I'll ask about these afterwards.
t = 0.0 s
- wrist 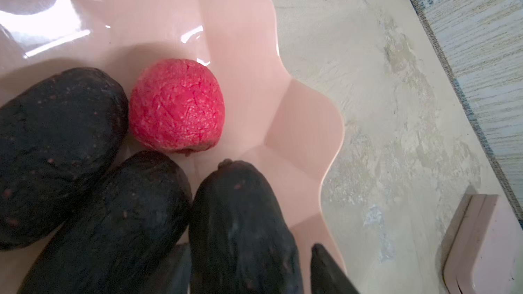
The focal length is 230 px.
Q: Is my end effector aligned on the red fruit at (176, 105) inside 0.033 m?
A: No
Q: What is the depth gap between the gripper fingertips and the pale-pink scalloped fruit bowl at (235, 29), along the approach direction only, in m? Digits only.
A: 0.112
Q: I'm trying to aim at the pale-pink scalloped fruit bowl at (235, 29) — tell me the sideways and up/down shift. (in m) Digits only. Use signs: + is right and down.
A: -0.007, -0.069
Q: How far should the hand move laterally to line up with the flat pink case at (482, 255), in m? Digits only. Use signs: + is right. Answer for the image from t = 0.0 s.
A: 0.278
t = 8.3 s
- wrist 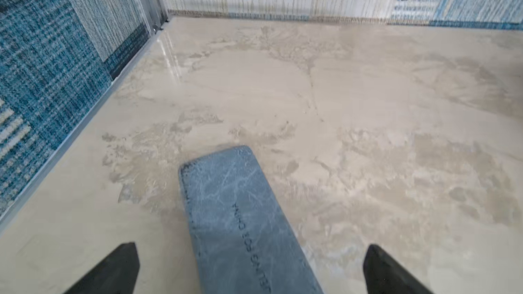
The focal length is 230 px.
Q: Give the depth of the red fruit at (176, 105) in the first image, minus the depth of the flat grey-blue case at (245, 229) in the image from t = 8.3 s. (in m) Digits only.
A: -0.040
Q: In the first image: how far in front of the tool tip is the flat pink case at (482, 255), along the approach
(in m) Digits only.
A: 0.118
